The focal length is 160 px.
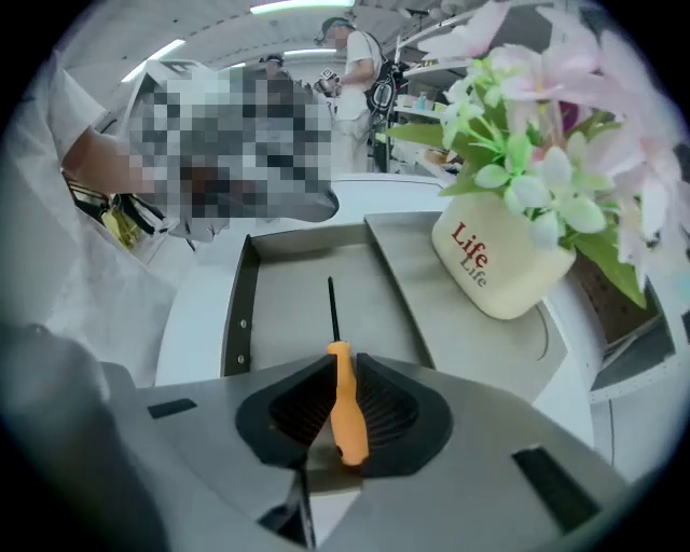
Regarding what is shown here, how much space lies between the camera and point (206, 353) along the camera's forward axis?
0.127m

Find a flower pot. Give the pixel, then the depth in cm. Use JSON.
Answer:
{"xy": [496, 264], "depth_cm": 9.0}

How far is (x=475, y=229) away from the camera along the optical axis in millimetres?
101

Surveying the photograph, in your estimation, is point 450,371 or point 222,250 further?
point 222,250

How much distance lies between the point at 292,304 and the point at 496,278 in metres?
0.180

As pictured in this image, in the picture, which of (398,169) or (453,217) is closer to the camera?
(453,217)

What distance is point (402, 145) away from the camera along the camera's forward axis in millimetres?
1456

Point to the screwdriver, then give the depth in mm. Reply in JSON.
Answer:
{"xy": [343, 402], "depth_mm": 98}

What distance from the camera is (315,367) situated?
8.8 centimetres

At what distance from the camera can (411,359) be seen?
0.431ft

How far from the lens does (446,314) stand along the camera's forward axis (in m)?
0.113

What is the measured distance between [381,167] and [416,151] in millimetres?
881

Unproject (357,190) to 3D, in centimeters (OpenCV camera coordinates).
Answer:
(2.4, -18.6, 33.3)

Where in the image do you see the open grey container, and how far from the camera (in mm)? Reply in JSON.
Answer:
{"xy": [239, 314], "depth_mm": 130}

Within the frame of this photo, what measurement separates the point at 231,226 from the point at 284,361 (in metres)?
0.253

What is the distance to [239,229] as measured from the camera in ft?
0.806

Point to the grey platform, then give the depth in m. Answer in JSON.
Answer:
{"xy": [415, 271], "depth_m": 0.137}

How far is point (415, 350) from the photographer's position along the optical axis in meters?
0.136

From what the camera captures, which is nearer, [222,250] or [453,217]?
[453,217]

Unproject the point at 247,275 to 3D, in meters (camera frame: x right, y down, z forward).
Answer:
(-0.104, 0.000, 0.157)

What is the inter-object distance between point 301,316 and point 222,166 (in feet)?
0.483
